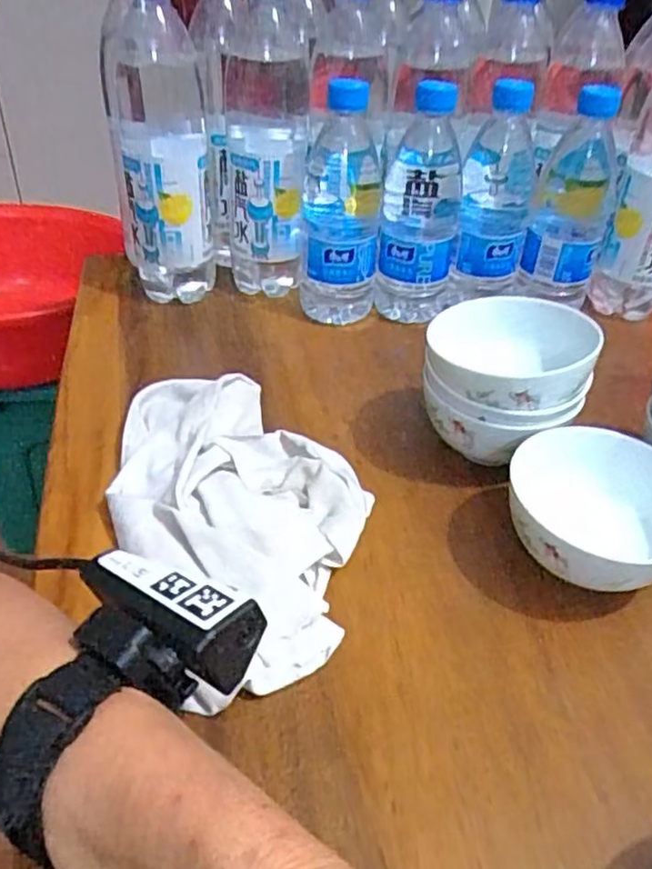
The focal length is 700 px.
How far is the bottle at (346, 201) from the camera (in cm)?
55.7
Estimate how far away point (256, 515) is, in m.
0.385
